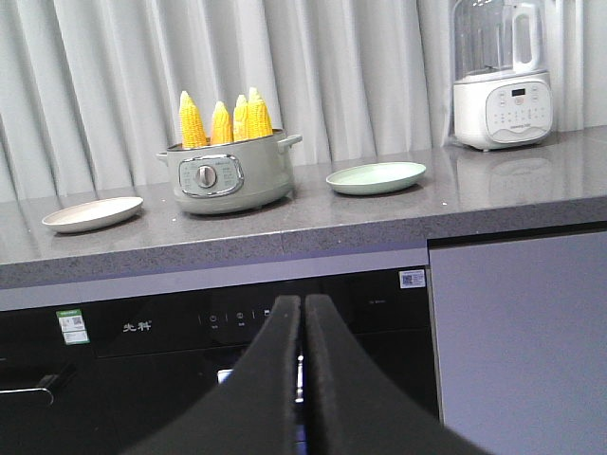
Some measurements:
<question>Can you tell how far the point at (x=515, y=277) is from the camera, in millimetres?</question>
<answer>Estimated at 752 mm.</answer>
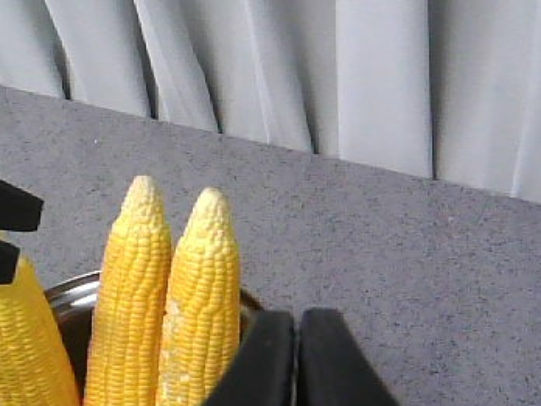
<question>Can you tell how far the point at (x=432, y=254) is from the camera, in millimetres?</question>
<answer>Estimated at 694 mm.</answer>
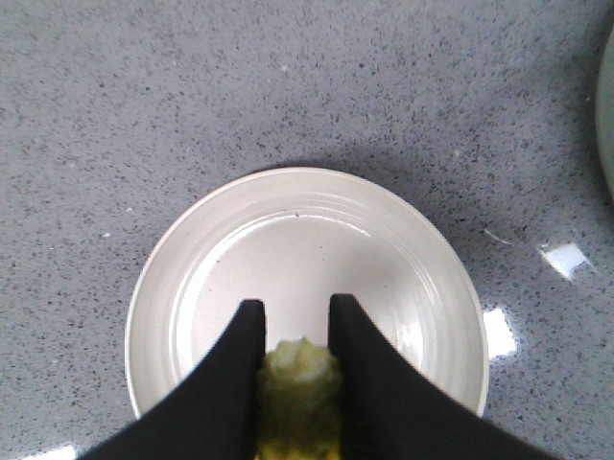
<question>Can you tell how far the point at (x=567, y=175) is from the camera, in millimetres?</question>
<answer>Estimated at 273 mm.</answer>
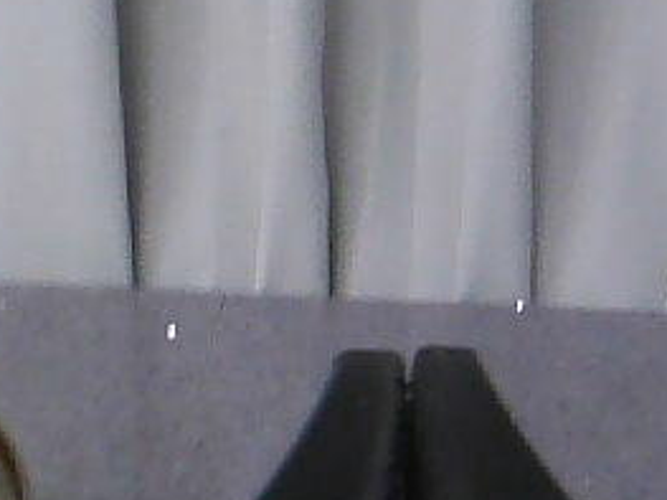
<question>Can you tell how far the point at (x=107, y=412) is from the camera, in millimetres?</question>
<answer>Estimated at 700 mm.</answer>
